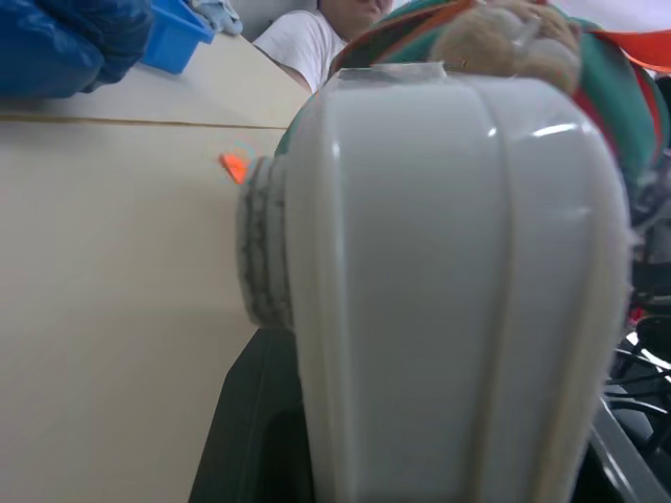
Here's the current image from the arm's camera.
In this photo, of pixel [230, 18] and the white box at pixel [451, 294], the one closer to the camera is the white box at pixel [451, 294].
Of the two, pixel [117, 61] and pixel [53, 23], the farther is pixel [117, 61].
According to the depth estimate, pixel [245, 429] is 5.9 cm from the camera.
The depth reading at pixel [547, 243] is 5.2 cm.
